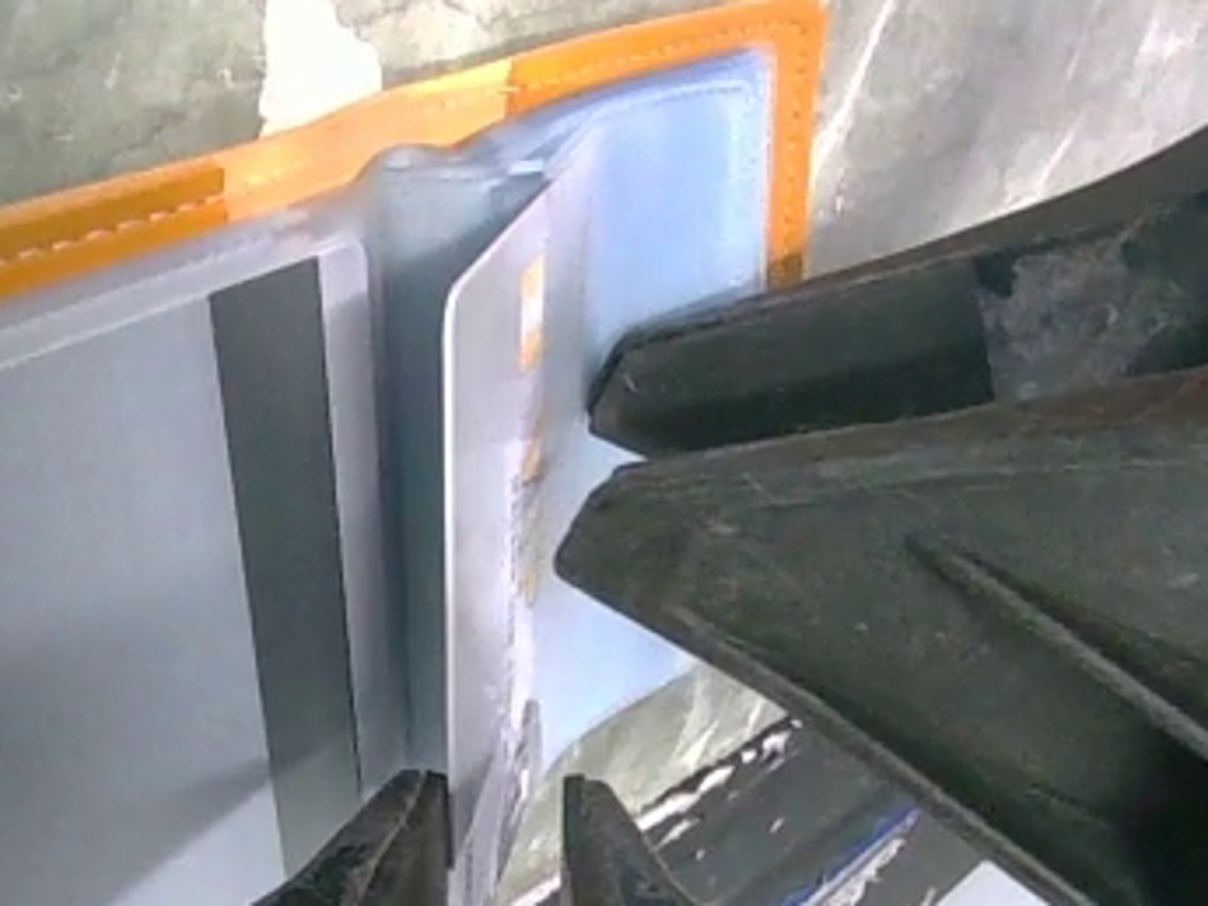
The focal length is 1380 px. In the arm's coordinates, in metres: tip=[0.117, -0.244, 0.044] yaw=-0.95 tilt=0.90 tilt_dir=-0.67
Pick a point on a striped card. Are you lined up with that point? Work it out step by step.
Striped card: pixel (106, 631)
Where the gripper would land if it went straight down: (342, 678)
Gap right in the image ≈ -0.028 m
Gap up in the image ≈ 0.023 m
Image right, in the arm's axes = (cos(yaw), sin(yaw)) = (cos(-0.95), sin(-0.95)) = (0.582, -0.813)
Image up, in the arm's axes = (-sin(yaw), cos(yaw)) = (0.813, 0.582)
Move = gap right × image right + gap up × image up = -0.028 × (0.582, -0.813) + 0.023 × (0.813, 0.582) = (0.002, 0.036) m
New position = tip + move = (0.117, -0.244) + (0.002, 0.036) = (0.119, -0.208) m
Length of the move = √(0.002² + 0.036²) = 0.036 m
Lined up (within 0.02 m)? 0.036 ≥ 0.02, so no
